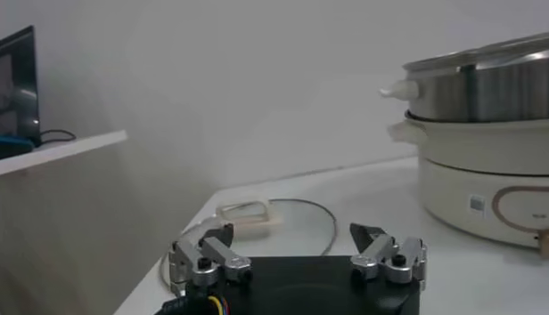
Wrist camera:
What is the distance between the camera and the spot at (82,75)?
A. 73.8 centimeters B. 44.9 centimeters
A.

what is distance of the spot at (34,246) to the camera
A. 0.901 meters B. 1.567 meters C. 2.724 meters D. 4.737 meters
A.

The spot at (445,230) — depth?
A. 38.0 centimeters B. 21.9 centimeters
A.

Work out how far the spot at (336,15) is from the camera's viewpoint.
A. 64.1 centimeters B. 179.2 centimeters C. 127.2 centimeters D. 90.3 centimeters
A.

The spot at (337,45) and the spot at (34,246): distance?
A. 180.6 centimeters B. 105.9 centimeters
B.

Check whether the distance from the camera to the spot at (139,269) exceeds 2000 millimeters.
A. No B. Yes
A.

